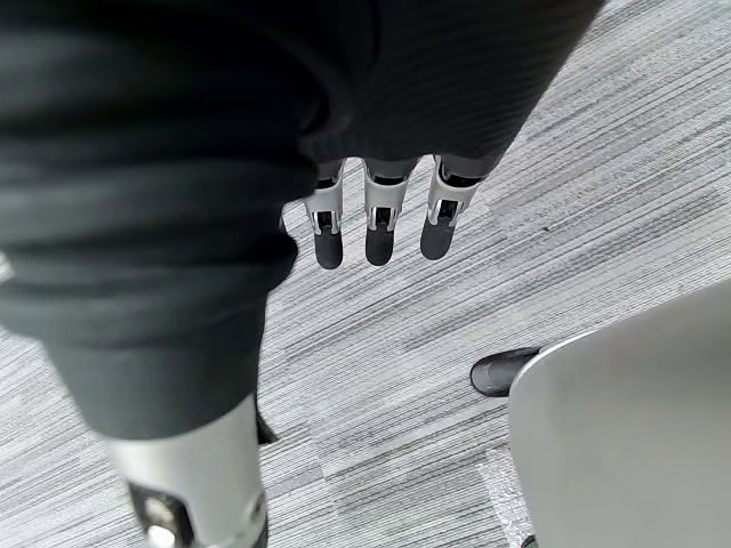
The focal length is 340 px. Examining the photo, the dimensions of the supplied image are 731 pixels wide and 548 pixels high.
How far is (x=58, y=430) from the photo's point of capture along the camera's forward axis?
0.875 metres

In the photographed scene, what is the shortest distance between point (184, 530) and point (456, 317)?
0.567 meters

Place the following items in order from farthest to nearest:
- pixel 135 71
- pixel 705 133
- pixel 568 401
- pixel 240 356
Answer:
pixel 705 133, pixel 568 401, pixel 240 356, pixel 135 71

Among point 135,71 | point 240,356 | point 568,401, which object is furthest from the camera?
point 568,401

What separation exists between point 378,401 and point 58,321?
0.607 metres

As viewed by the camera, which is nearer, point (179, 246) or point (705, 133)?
point (179, 246)

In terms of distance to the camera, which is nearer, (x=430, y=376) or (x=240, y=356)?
(x=240, y=356)

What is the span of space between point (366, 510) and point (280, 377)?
281mm

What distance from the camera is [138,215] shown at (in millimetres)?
44

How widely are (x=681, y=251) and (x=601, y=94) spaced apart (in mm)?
291

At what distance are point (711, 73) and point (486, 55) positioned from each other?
779mm

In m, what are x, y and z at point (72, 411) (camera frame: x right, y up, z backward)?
(-0.718, -0.312, -0.871)

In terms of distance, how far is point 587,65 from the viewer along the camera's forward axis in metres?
0.593

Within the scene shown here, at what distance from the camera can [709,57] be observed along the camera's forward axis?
532 mm

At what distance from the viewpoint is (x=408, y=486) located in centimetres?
58.1

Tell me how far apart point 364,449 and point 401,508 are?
0.357 feet

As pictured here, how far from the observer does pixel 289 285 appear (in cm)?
71.2

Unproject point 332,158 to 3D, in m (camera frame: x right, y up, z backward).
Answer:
(-0.006, 0.032, -0.084)

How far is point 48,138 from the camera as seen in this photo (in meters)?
0.034

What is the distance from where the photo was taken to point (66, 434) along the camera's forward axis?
2.829 feet

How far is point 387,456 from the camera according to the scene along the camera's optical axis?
598 millimetres

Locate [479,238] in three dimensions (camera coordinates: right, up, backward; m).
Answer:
(0.216, 0.088, -0.605)

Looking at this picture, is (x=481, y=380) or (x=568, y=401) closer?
(x=568, y=401)
